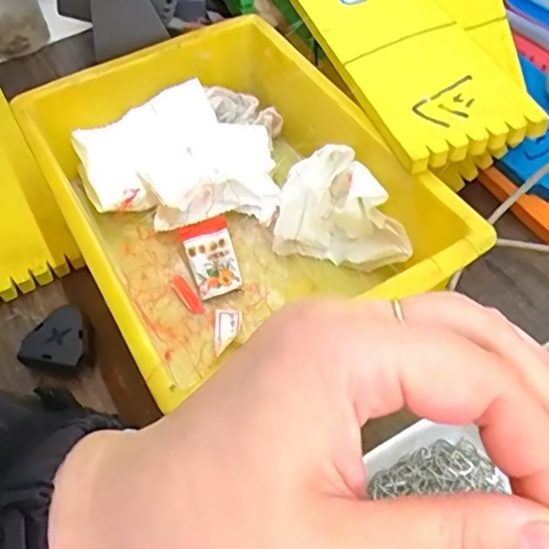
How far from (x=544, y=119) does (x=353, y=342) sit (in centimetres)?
23.1

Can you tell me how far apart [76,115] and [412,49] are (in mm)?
219

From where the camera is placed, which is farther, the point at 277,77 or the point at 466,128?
the point at 277,77

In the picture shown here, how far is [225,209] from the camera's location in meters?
0.37

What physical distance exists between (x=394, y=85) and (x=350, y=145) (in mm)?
42

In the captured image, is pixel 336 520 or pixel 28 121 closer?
pixel 336 520

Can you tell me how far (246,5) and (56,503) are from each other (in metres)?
0.39

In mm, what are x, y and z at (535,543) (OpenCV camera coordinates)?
(59, 61, 140)

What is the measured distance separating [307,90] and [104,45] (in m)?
0.18

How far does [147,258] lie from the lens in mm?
355

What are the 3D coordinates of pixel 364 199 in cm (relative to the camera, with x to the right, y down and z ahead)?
(5.1, -4.3, 33.2)

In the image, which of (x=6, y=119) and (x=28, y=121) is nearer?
(x=28, y=121)

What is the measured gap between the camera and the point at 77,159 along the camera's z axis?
40.0 cm

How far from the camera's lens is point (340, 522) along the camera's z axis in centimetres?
14.0

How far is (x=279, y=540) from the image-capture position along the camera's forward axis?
0.14 meters

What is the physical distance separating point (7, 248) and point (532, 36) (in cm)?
41.9

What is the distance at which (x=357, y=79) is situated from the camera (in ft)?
1.15

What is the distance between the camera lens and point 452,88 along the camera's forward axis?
33.3cm

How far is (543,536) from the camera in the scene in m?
0.14

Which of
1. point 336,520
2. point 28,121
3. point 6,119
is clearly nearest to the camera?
point 336,520

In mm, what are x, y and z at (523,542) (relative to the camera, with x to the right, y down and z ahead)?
(57, 61, 140)

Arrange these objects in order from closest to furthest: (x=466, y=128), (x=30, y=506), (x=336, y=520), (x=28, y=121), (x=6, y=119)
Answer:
1. (x=336, y=520)
2. (x=30, y=506)
3. (x=466, y=128)
4. (x=28, y=121)
5. (x=6, y=119)

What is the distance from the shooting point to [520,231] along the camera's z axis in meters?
0.38
